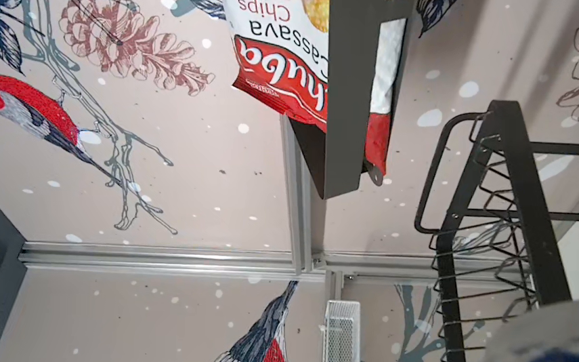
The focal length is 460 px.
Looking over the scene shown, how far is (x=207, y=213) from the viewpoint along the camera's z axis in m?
0.79

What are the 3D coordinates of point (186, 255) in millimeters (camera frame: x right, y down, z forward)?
(-189, 132, 870)

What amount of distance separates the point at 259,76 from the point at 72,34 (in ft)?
0.84

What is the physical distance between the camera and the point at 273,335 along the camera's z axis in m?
0.81

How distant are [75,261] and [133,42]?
507 millimetres

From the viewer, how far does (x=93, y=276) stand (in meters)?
0.89

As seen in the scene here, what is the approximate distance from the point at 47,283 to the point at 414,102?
29.05 inches

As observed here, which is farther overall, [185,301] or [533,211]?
[185,301]

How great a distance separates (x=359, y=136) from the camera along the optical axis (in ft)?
1.22

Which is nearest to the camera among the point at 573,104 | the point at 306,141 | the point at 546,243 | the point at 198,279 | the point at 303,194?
the point at 546,243

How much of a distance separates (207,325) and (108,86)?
1.412 ft

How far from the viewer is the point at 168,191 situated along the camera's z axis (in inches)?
29.62

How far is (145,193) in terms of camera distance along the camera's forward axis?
76.2cm

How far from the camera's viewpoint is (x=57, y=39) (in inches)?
21.57

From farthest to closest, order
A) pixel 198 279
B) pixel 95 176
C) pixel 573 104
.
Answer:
pixel 198 279 > pixel 95 176 > pixel 573 104

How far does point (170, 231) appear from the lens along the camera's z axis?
0.84m

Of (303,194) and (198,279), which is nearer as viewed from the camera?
(303,194)

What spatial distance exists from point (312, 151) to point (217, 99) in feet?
0.57

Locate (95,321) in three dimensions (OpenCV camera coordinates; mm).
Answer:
(-345, 237, 842)

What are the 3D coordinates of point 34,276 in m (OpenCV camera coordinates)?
(-0.476, 0.169, 0.895)

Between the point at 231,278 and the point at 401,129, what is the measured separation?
44.2cm

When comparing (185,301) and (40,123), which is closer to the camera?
(40,123)

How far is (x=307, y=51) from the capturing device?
0.36 metres
